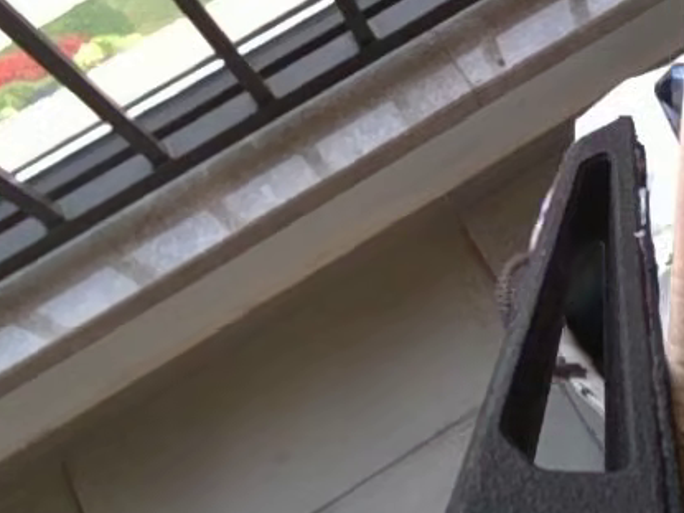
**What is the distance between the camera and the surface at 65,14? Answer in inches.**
I'd say 40.7 inches.

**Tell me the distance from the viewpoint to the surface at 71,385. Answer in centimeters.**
Close to 134.6 centimeters.

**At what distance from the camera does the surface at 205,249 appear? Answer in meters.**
It's roughly 1.208 meters from the lens.

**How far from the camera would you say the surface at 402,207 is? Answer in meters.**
Roughly 1.339 meters from the viewpoint.

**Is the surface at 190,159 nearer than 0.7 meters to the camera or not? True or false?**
false

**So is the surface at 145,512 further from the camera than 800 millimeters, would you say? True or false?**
true

